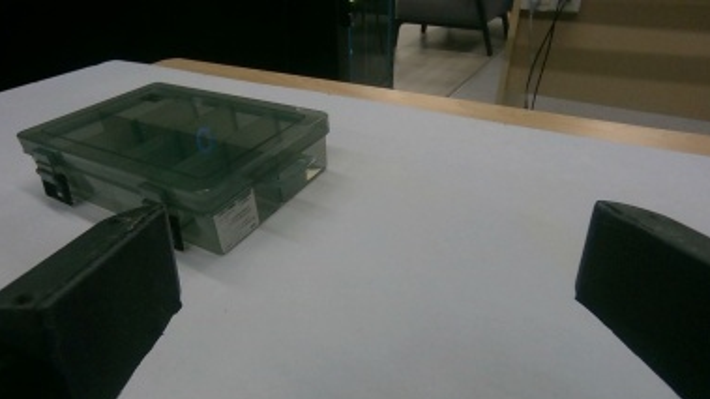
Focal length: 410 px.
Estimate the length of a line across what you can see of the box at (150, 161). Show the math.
Physical span ≈ 21.1 cm
Edges: (19, 138), (303, 189)
Span in the image = √((303 − 19)² + (189 − 138)²) = 289 px
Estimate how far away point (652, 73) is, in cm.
122.8
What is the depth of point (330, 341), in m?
0.197
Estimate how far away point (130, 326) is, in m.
0.072
